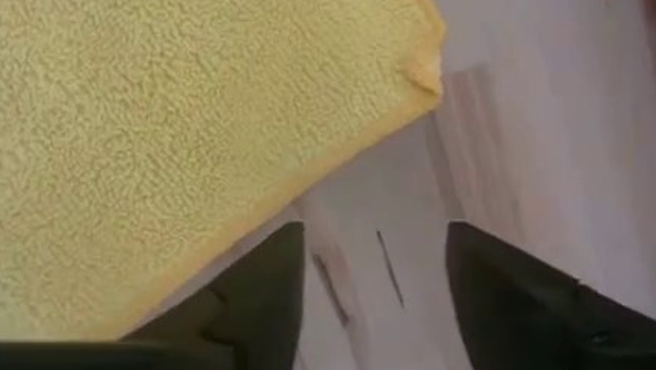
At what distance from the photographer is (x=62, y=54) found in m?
0.147

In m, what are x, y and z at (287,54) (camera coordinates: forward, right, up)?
(0.157, -0.013, 0.042)

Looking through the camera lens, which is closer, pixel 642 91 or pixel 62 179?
pixel 62 179

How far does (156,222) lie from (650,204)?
17.5 cm

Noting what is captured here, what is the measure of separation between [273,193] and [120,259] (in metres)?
0.052

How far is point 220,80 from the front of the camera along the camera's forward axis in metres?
0.155

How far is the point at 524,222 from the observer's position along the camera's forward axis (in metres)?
0.177

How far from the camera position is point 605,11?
17.2 centimetres

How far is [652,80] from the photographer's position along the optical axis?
0.585 feet

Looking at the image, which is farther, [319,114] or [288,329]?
[319,114]

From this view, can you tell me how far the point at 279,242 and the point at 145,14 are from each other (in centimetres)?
9.6

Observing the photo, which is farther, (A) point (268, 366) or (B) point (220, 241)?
(B) point (220, 241)

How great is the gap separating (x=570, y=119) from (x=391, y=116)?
6.6cm

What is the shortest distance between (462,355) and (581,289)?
11.6 cm

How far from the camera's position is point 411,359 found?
0.579 feet

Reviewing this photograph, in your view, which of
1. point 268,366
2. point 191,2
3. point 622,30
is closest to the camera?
point 268,366

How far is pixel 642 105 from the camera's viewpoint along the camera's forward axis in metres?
0.179

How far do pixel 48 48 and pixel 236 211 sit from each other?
75 mm

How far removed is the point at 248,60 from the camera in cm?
15.6

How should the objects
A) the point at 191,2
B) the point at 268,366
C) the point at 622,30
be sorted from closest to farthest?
1. the point at 268,366
2. the point at 191,2
3. the point at 622,30

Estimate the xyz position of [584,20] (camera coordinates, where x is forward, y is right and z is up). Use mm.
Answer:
(171, 90, 58)

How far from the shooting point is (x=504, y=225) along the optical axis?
6.93 inches

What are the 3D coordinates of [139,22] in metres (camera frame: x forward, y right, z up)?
(0.149, -0.057, 0.050)
